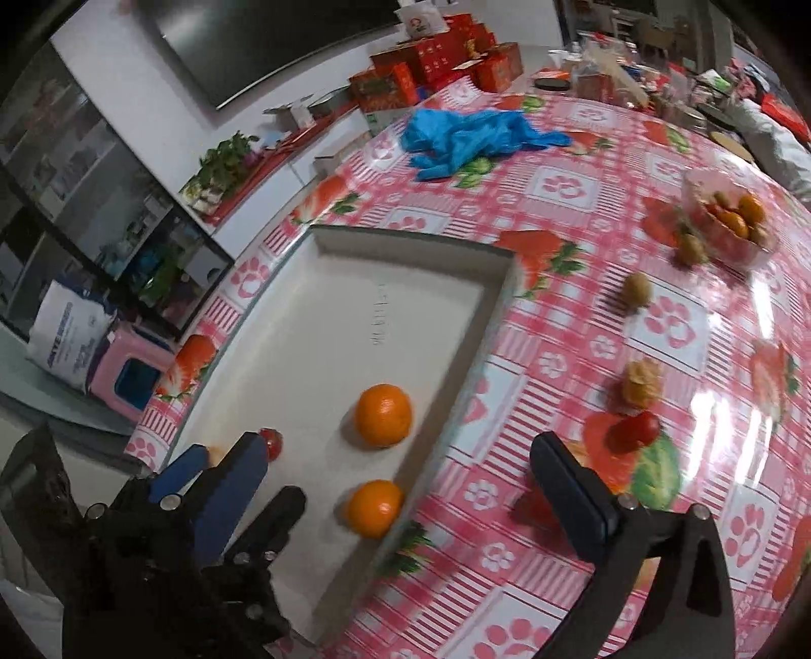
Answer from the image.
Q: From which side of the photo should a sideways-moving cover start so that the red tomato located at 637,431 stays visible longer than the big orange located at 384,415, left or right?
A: left
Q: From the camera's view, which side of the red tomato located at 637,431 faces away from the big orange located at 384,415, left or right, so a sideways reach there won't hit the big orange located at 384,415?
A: right
